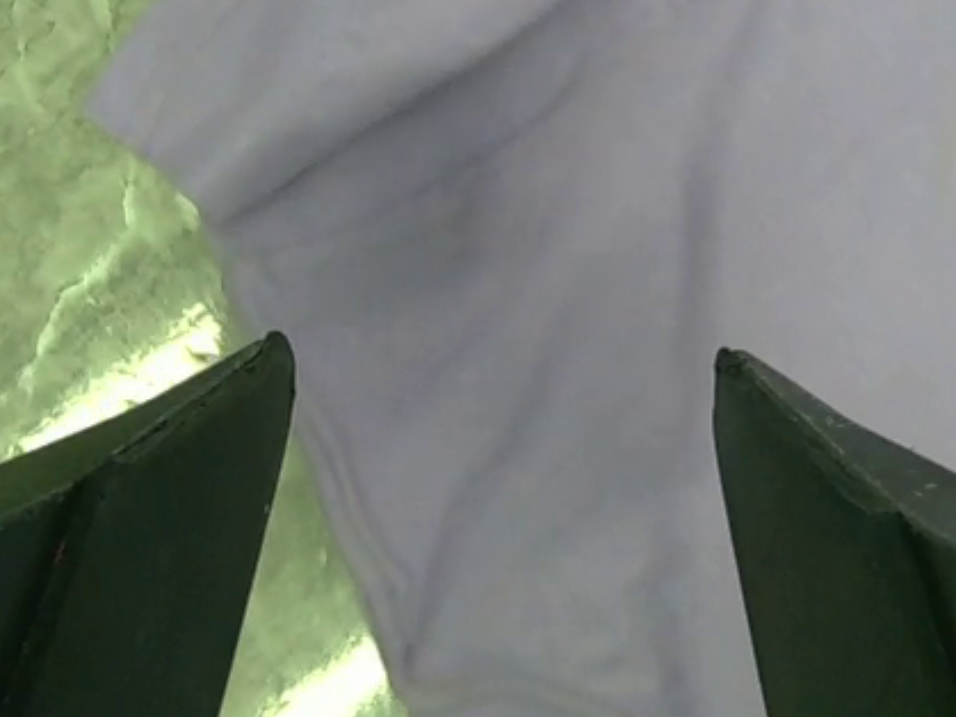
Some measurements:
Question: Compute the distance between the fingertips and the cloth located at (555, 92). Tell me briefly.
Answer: It measures 143 millimeters.

